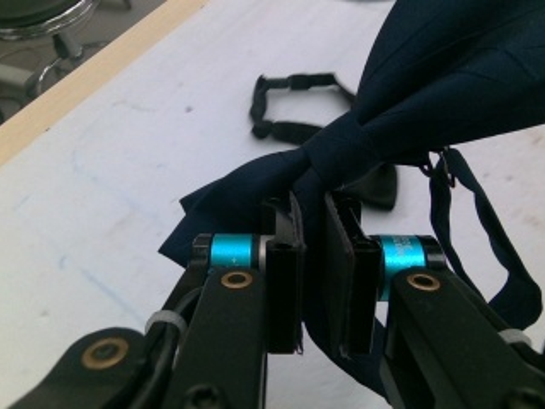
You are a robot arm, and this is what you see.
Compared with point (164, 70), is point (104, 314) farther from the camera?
No.
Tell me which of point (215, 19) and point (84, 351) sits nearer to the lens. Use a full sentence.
Between point (215, 19) and point (84, 351), the one closer to the camera is point (84, 351).
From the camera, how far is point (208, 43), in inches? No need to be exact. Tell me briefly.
The photo places point (208, 43) at a depth of 14 inches.
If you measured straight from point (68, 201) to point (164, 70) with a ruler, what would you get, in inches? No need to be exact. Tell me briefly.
The straight-line distance between point (68, 201) and point (164, 70) is 6 inches.
